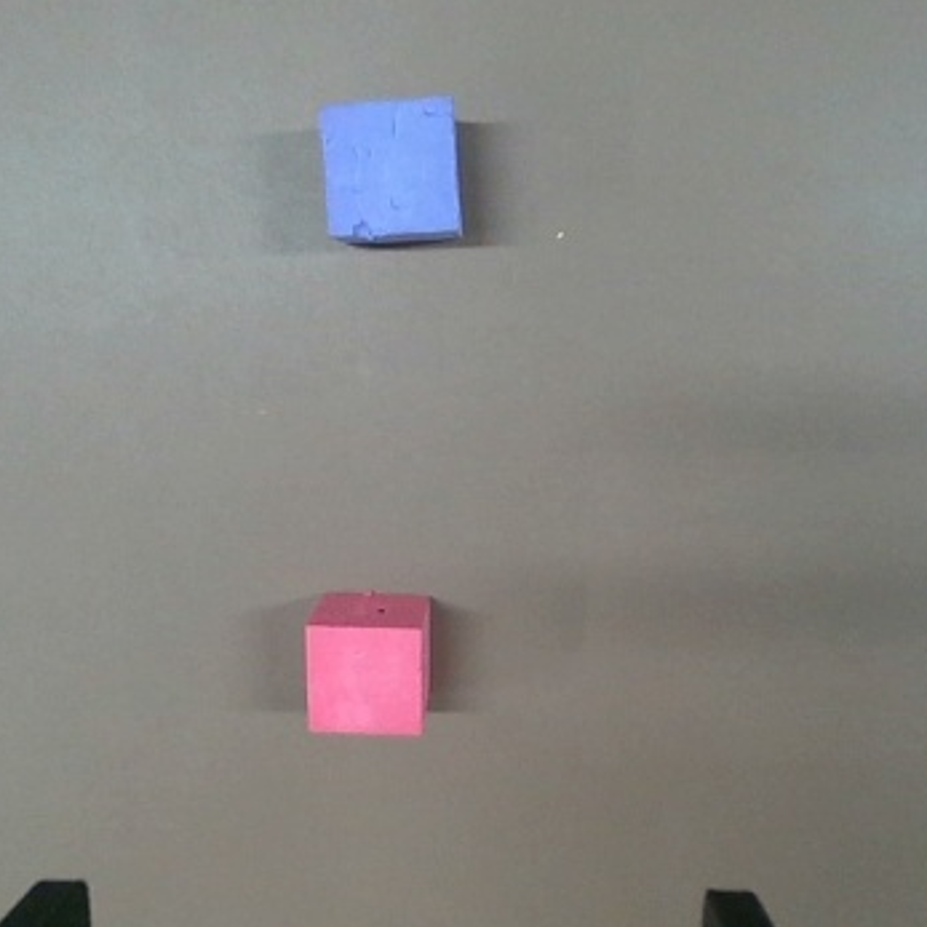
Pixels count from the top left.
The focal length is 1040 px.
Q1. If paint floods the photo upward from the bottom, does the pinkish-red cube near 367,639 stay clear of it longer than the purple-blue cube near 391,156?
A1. No.

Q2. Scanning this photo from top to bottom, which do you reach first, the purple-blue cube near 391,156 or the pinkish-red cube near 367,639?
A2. The purple-blue cube.

